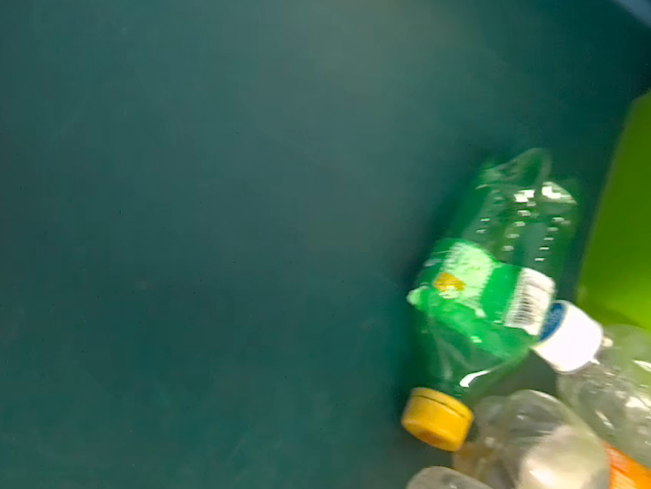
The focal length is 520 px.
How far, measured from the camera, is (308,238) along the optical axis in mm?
270

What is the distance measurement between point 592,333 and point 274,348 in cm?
16.5

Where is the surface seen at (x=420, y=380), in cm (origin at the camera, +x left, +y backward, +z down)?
(-5.0, -27.0, 6.9)

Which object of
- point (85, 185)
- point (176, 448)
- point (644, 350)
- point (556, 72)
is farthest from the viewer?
point (556, 72)

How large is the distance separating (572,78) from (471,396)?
0.262 meters

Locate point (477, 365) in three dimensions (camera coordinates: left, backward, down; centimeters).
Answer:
(-7.5, -25.3, 5.7)

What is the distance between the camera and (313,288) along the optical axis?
26.2 cm

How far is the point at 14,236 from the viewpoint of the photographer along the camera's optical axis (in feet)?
0.705

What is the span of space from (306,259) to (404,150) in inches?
3.77

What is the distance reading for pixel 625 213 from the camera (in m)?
0.343

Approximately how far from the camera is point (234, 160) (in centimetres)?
26.7

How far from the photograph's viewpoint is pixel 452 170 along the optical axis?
32.5cm

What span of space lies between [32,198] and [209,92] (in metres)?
0.099

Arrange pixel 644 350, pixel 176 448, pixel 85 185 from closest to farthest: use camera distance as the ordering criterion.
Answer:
pixel 176 448 → pixel 85 185 → pixel 644 350

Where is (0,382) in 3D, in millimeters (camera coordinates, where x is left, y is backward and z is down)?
(126, -196, 51)

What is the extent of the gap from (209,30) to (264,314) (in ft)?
0.480

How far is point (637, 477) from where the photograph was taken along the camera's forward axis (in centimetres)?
23.6

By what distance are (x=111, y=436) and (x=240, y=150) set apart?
14.0 centimetres

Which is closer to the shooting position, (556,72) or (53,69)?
(53,69)

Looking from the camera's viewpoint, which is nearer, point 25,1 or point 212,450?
point 212,450

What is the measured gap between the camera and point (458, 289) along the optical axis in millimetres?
261

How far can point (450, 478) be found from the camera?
0.700 feet

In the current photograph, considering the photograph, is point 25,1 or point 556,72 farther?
point 556,72
